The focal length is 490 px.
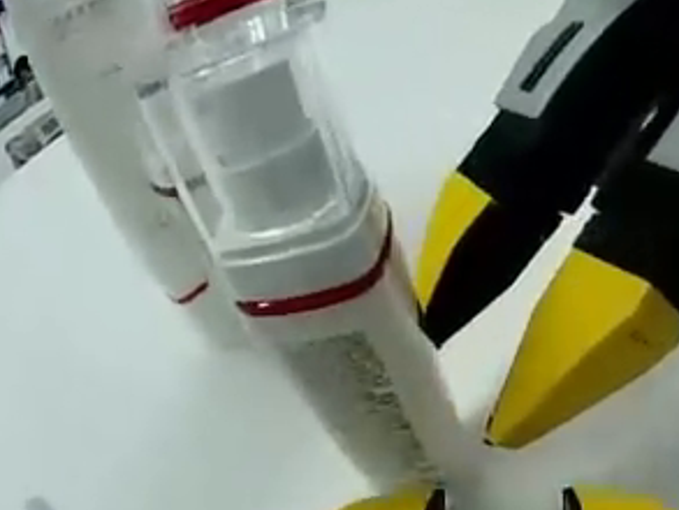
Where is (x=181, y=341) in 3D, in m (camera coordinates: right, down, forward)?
(-0.074, 0.038, 0.214)

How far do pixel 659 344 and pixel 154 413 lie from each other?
0.596 ft

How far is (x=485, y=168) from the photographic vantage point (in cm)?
12.1

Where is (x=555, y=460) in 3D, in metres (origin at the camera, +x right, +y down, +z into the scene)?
(0.055, 0.056, 0.113)

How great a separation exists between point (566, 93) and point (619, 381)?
0.072m

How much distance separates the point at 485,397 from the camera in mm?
139

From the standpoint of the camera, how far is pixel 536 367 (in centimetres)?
8.3

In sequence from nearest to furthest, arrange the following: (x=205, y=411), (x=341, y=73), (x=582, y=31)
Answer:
(x=582, y=31)
(x=205, y=411)
(x=341, y=73)

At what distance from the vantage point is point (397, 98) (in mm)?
361

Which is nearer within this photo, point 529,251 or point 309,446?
point 529,251

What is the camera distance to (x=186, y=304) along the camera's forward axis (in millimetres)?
185

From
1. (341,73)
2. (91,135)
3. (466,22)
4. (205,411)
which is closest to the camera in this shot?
(91,135)

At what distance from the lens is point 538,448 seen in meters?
0.120

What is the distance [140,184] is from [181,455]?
0.094m

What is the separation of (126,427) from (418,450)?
13.5 centimetres

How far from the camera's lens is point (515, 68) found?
0.127 m

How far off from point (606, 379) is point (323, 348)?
0.172ft

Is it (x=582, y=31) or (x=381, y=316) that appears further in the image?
(x=582, y=31)

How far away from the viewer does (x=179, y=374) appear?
0.650 ft

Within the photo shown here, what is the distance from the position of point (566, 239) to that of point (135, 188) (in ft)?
0.539

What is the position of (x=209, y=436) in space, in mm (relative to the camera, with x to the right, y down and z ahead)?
(-51, 64, 167)

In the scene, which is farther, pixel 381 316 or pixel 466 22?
pixel 466 22

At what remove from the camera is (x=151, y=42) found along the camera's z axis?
0.139 m
